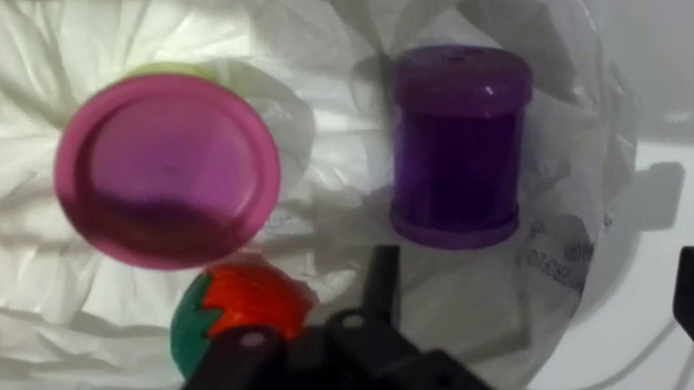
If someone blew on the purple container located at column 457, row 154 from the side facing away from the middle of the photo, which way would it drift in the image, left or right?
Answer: left
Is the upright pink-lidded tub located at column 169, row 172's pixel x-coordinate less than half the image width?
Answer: yes
